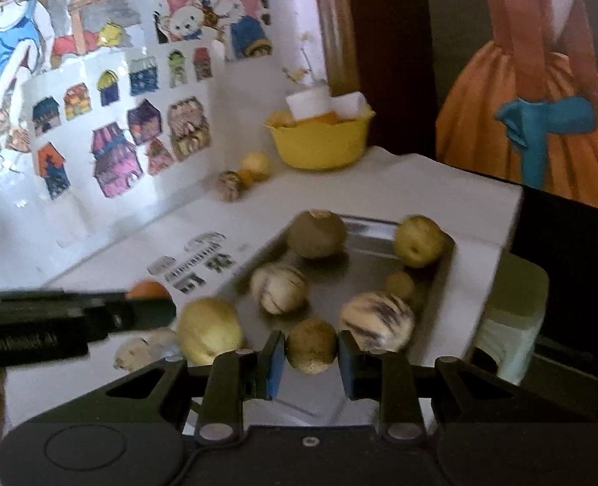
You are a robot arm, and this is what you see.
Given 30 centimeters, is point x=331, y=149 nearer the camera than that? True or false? false
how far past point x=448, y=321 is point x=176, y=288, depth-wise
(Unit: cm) My estimate is 10.1 centimeters.
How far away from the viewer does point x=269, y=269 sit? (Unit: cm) Around 28.1 centimeters.
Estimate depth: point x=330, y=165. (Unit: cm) 55.9 centimeters from the camera.
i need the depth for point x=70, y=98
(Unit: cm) The depth is 33.2 centimeters.
